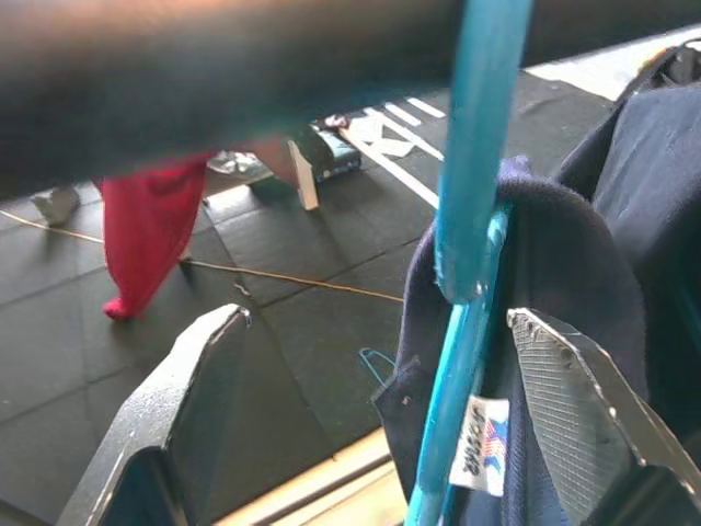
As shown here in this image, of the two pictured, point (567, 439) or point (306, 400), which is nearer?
point (567, 439)

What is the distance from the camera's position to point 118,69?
0.227ft

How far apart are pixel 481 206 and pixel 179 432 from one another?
6.2 centimetres

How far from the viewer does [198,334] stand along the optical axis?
8.6 centimetres

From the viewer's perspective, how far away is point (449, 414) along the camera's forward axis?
12.3 centimetres

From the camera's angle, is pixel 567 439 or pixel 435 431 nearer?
pixel 567 439

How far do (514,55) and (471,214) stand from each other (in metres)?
0.03

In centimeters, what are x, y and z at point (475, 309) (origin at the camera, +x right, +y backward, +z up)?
(3.1, -11.7, -1.2)

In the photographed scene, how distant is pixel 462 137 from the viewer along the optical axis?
7.1 centimetres

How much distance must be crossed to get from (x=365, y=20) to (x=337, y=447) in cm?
97.1

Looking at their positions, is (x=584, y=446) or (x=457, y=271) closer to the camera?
(x=584, y=446)

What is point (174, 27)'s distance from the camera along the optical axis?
6.9 cm

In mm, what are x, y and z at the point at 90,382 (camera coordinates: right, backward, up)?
(-649, -1091, -291)

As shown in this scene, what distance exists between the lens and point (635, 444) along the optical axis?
65 mm

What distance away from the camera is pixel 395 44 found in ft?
0.23

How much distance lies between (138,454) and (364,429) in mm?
964

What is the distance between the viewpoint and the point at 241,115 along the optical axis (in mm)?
78

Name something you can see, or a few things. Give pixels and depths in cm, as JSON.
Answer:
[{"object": "white label", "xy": [479, 437], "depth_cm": 14.1}]
